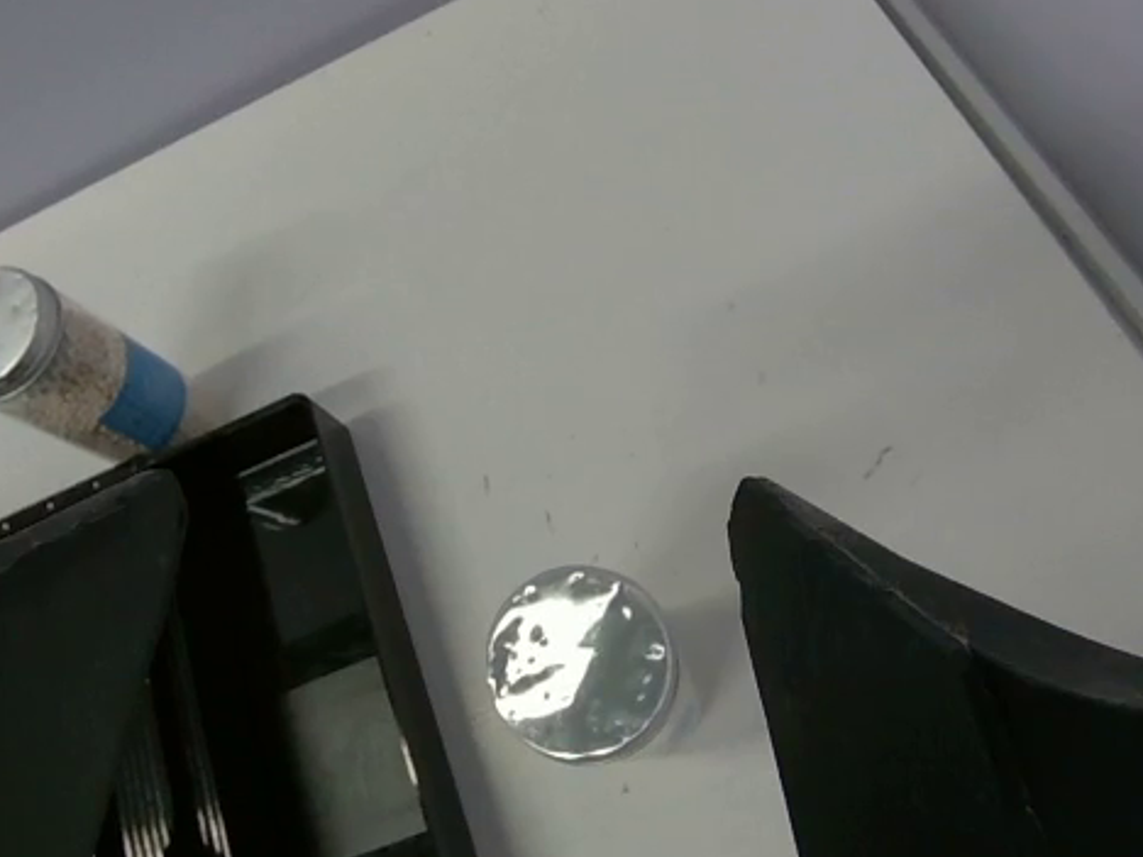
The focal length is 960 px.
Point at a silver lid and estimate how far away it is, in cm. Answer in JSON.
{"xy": [582, 665], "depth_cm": 28.5}
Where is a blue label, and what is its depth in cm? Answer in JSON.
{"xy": [150, 408], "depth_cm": 46.1}
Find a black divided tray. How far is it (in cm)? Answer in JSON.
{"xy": [284, 826], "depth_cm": 43.4}
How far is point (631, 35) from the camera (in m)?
0.541
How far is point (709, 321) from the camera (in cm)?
47.0
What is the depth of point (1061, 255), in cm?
43.5
